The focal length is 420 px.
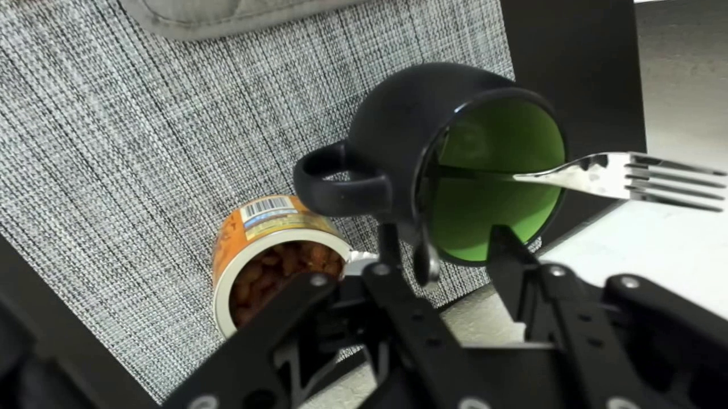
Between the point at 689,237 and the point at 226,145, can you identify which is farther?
the point at 689,237

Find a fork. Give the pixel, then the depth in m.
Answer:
[597,174], 0.186 m

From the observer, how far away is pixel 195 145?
242 mm

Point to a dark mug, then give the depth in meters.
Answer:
(409, 114), 0.189 meters

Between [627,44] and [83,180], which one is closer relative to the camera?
[83,180]

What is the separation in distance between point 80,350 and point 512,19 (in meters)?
0.36

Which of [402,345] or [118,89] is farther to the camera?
[118,89]

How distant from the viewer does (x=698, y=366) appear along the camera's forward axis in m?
0.10

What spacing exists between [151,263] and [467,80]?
212 millimetres

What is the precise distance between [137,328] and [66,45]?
0.17 metres

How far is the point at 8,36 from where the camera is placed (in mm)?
198

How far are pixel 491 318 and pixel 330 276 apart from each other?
0.26m

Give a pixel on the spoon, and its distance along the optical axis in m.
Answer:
(426, 264), 0.178 m

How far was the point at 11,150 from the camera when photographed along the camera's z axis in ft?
0.70

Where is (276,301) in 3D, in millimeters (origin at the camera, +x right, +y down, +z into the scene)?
(-24, 25, 110)

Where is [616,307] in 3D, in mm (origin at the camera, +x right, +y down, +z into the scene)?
(70, 28, 117)

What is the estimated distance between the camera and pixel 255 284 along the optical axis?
9.67 inches

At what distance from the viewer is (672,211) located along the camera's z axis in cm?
37.1

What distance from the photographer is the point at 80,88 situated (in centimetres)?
21.4

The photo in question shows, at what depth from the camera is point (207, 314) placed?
281 mm
